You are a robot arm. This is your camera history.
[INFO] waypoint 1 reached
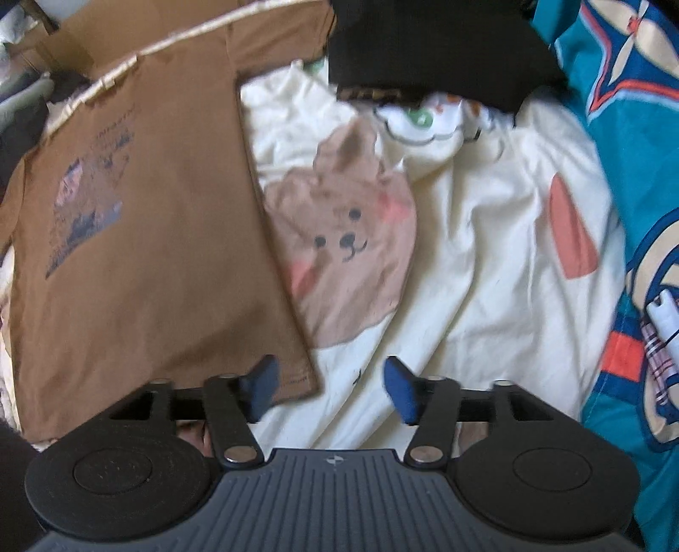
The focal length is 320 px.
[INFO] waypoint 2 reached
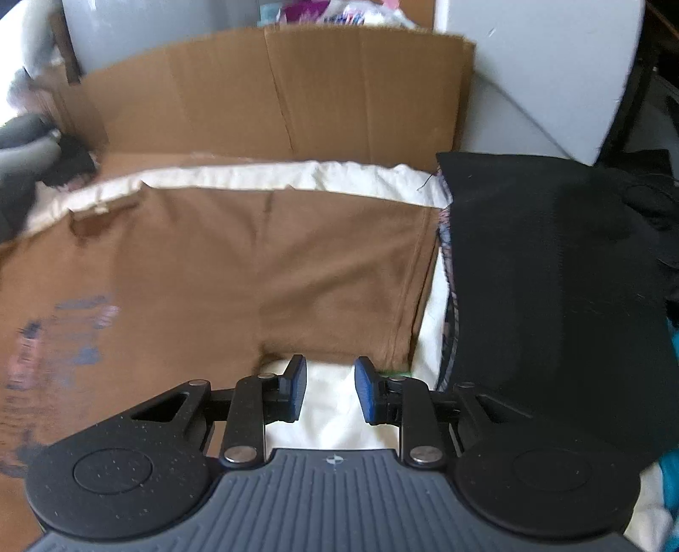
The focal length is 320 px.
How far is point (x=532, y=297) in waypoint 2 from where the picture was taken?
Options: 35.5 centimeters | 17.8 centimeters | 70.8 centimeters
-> 17.8 centimeters
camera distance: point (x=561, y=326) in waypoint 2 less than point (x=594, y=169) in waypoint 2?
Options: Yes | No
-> Yes
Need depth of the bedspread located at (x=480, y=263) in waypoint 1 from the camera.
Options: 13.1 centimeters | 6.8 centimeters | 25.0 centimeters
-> 25.0 centimeters
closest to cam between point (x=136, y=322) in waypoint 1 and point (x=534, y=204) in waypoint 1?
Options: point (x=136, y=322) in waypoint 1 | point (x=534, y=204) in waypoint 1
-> point (x=534, y=204) in waypoint 1
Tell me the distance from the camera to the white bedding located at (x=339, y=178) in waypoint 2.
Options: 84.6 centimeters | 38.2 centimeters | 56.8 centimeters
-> 38.2 centimeters
